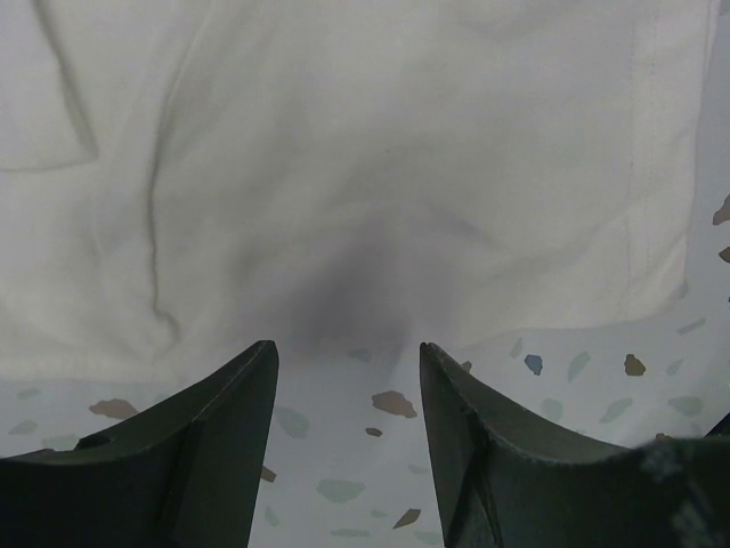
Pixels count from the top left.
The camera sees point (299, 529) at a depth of 0.22 m.
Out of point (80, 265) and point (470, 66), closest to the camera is point (470, 66).
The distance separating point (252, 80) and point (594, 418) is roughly 0.19 m.
